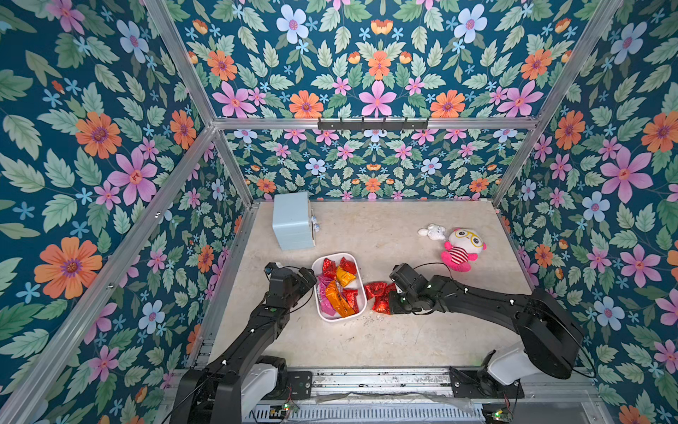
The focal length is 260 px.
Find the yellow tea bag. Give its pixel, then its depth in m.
(345, 278), 0.921 m
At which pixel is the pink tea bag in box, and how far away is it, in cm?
(326, 306), 85.3 cm
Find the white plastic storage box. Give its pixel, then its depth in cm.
(341, 292), 89.5 cm
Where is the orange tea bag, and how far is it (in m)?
(332, 291), 0.867 m
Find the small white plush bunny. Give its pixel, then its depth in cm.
(434, 231), 106.5 cm
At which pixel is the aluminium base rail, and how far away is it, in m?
(385, 395), 0.738 m
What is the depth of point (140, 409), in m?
0.656
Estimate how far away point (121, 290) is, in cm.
62.5
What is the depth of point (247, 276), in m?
0.983
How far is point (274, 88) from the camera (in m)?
0.866
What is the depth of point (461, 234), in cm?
101.4
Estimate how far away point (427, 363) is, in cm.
79.9
